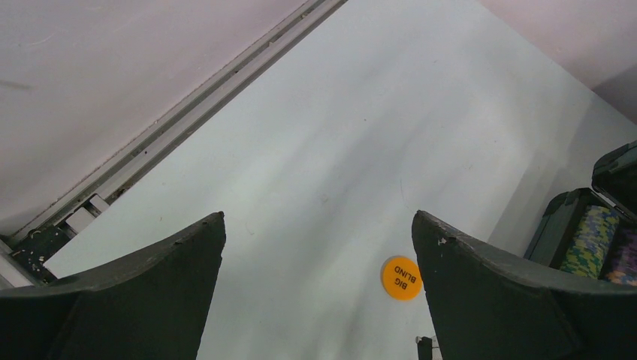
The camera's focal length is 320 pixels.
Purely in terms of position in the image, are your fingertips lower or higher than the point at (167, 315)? higher
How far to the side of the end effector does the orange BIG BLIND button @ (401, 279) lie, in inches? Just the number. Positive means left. -4
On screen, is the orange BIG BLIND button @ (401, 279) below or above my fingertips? below
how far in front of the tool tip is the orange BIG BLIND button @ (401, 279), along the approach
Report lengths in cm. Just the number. 7
